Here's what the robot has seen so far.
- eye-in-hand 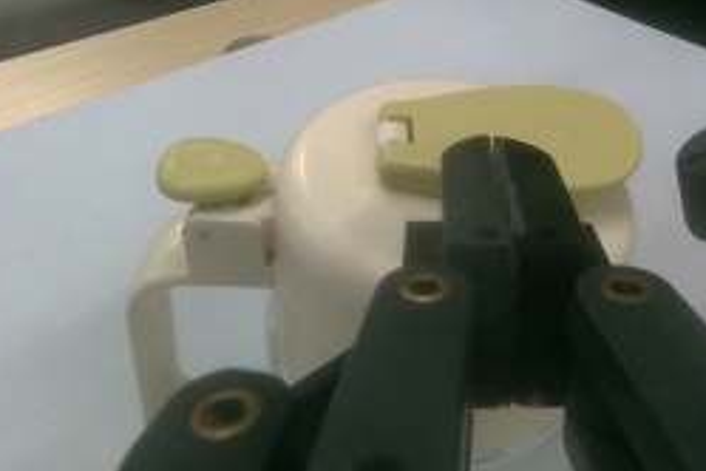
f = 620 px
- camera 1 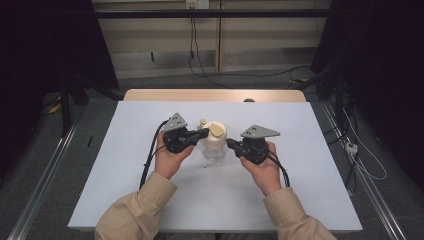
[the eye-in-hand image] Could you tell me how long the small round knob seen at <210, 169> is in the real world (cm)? 2.2
